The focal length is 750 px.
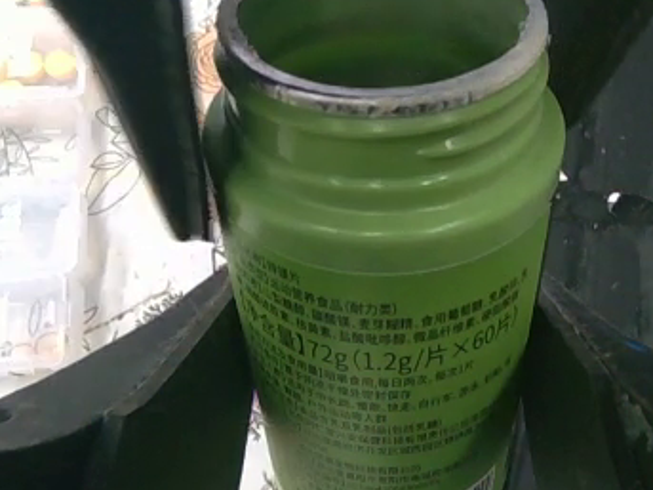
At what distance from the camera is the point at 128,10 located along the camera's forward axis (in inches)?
2.61

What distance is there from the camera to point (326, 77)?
0.369 ft

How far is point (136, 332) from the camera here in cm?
10.8

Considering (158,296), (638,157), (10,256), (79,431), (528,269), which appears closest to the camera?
(79,431)

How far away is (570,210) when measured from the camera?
0.894 ft

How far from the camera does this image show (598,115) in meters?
0.28

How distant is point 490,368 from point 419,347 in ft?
0.05

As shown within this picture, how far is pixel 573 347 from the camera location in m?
0.10

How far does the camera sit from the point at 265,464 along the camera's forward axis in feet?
0.81

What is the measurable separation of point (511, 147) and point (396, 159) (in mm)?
15

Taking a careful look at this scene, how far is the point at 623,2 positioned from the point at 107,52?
0.07 meters

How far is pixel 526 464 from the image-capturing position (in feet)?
0.83

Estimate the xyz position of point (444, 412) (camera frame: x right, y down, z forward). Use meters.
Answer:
(0.017, 0.024, 0.109)

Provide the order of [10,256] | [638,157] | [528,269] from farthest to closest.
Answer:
[638,157] → [10,256] → [528,269]

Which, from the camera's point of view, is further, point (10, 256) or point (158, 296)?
point (158, 296)

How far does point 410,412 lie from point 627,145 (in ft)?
0.69

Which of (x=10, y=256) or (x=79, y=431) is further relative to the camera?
(x=10, y=256)

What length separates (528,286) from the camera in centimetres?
10.4

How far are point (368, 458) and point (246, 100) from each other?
6.0cm

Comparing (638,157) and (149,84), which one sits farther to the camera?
(638,157)

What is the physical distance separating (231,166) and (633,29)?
0.06m

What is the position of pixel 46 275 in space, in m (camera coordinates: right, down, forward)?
(-0.083, 0.009, 0.232)

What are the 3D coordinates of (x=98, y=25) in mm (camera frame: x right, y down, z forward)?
(-20, -19, 67)
